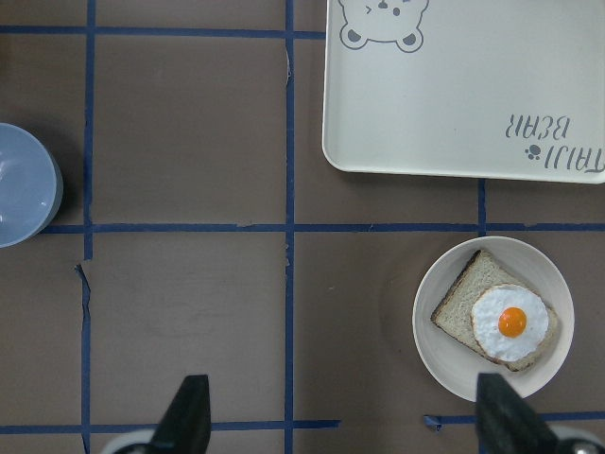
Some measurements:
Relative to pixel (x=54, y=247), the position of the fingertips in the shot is lower.
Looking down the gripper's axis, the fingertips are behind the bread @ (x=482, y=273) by 364 mm.
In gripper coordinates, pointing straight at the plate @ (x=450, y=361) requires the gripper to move down.
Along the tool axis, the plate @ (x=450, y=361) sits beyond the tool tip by 359 mm.
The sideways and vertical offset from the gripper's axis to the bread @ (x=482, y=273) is 197 mm to the right and 37 mm down.
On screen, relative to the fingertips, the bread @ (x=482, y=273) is higher.
